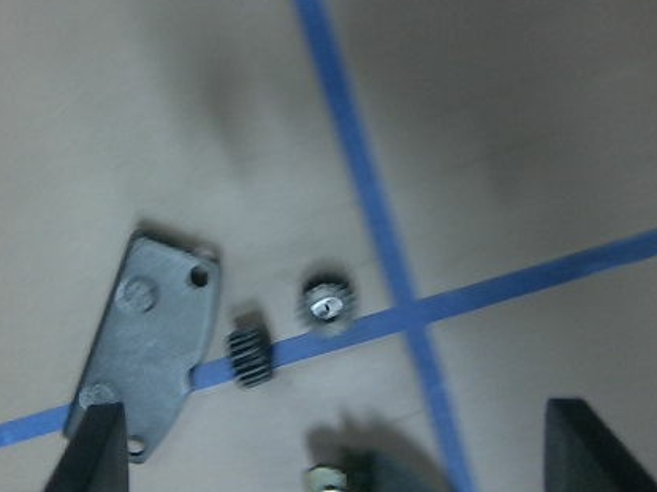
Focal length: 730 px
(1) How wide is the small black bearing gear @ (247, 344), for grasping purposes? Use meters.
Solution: 0.016 m
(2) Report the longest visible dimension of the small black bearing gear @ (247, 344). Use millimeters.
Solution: 23 mm
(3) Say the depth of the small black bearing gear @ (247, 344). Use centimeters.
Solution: 27.7 cm
